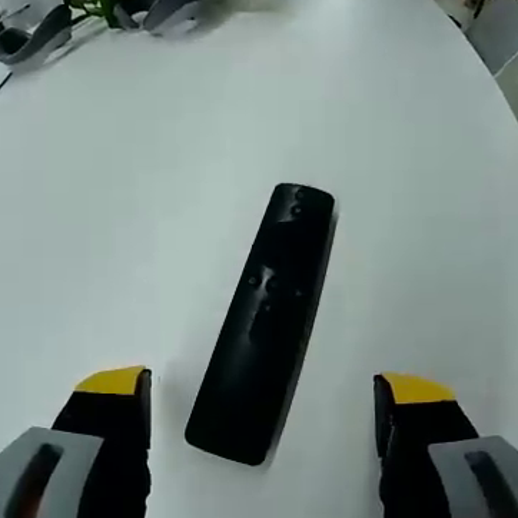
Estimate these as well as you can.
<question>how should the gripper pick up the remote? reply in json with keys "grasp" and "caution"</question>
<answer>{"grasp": "close the jaws across its narrow width, near the middle", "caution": "squeeze gently and try not to press the buttons"}</answer>
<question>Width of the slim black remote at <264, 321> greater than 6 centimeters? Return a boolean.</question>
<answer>False</answer>
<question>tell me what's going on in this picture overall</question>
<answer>a gripper with yellow-tipped jaws is held open over a white tabletop with a curved edge. a slim black remote lies at a slant in the middle, and some green and dark grey leafy-looking bits poke in at the top left.</answer>
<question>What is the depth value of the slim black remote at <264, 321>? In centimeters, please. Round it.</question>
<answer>13 centimeters</answer>
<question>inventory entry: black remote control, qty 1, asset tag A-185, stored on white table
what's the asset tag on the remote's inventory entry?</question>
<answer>A-185</answer>
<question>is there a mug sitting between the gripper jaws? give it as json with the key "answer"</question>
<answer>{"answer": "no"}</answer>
